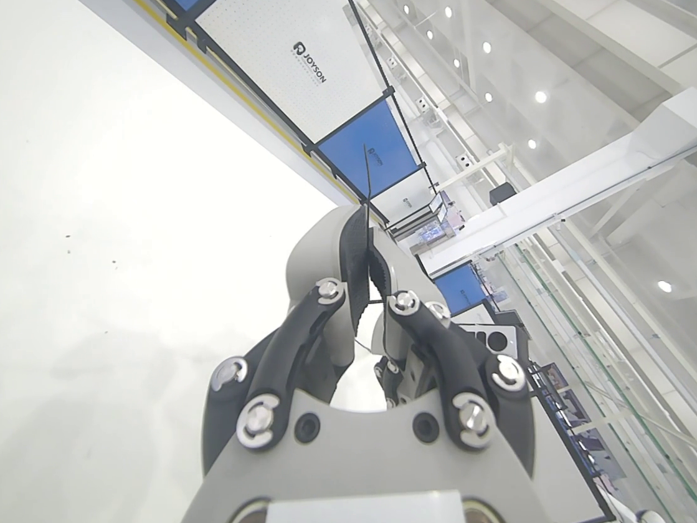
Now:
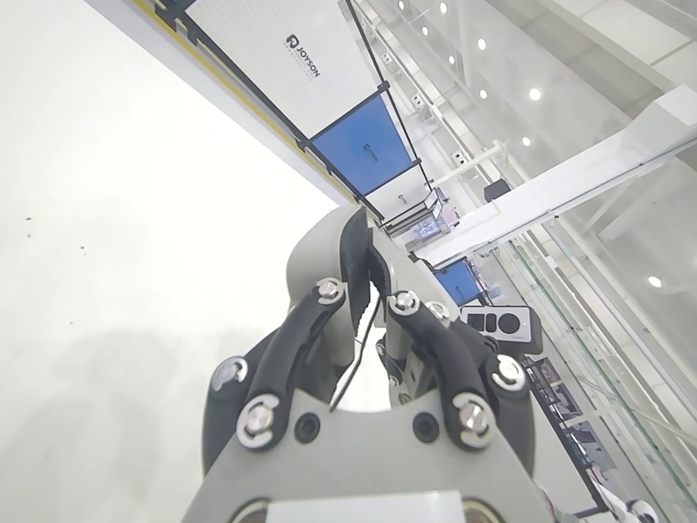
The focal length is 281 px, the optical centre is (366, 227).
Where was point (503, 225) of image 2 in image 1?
[509, 228]
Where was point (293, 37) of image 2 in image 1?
[299, 44]
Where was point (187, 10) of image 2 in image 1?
[197, 19]
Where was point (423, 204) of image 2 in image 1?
[428, 208]
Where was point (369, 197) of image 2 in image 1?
[373, 200]
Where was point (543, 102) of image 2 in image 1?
[549, 105]
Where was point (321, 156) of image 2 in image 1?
[326, 160]
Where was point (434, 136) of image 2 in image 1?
[439, 139]
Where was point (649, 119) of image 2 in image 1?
[657, 122]
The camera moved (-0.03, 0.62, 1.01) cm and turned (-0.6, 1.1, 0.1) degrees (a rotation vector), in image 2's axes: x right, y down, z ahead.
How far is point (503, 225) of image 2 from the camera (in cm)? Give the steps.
Same point in image 1: (509, 228)
Lens distortion: small
Corrected for the turn = (509, 228) rotated by (0.6, -1.1, -0.1) degrees = (502, 225)
Disparity in x = 502 - 503 = -1 px, too small to triangulate
Depth by eye ~ 313.1 cm
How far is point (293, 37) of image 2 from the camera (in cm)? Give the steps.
Same point in image 1: (299, 44)
Lens distortion: small
Corrected for the turn = (299, 44) rotated by (0.6, -1.1, -0.1) degrees = (292, 39)
Disparity in y = 39 - 37 = 2 px, too small to triangulate
Depth by eye ~ 182.7 cm
